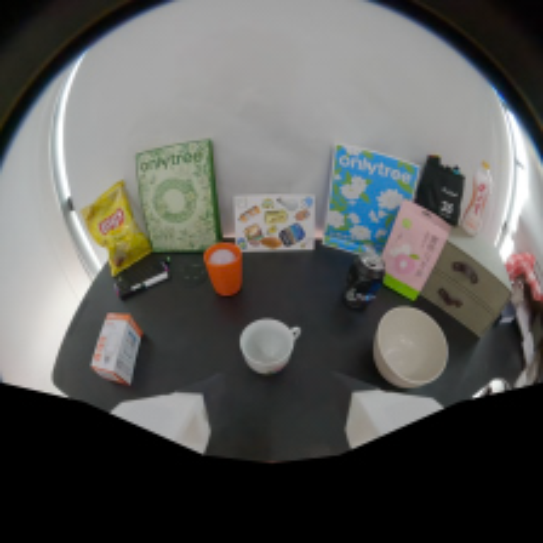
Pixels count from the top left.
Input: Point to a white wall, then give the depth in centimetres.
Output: x=279, y=98, 34 centimeters
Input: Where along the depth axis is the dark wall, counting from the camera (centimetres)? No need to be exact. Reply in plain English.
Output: There isn't a dark wall in this view.
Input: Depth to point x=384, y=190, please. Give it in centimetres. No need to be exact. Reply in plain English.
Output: 42 centimeters from the camera.
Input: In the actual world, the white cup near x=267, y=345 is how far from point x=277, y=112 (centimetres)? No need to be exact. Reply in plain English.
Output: My estimate is 47 centimeters.
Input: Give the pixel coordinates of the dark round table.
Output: x=243, y=393
